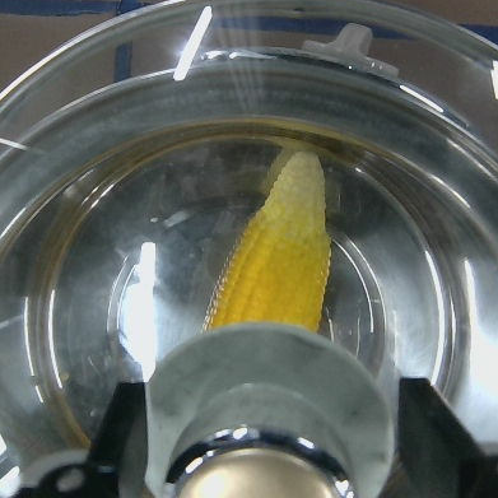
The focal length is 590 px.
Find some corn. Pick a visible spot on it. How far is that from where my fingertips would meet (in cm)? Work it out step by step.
Where the fingertips would meet: pixel (271, 409), depth ~ 16.0 cm
Corn: pixel (275, 257), depth ~ 23.8 cm
Ahead = object depth - fingertip depth = 23.8 - 16.0 = 7.8 cm
Right of the fingertips ~ 0.7 cm
Down from the fingertips ~ -3.2 cm
Distance = sqrt(ahead**2 + right**2 + down**2) = sqrt(7.8**2 + 0.7**2 + (-3.2)**2) = 8.5 cm
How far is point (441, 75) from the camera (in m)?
0.310
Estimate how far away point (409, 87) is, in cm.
18.8
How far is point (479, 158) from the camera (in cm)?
19.0
